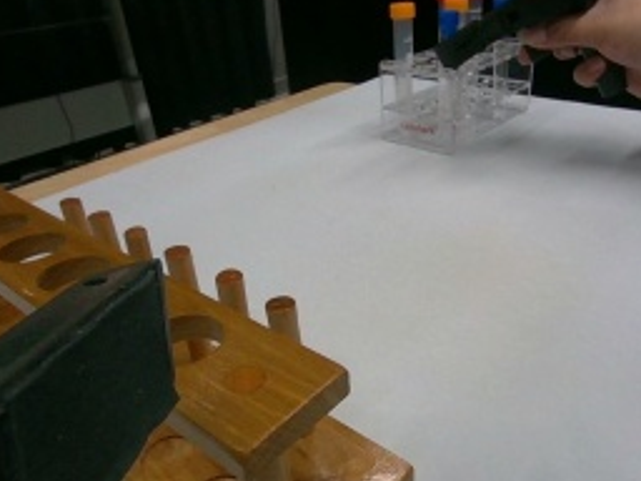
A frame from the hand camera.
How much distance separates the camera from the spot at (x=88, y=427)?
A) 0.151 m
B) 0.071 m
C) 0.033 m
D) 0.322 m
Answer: B
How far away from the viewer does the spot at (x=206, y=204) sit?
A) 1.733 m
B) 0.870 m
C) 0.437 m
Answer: C
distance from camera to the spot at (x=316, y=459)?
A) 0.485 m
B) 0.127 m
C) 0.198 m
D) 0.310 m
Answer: C
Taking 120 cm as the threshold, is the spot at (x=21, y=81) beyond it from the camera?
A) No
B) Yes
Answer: B
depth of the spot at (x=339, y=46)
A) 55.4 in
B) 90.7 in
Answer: A
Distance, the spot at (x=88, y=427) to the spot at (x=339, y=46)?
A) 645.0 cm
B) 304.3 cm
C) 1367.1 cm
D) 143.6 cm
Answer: D
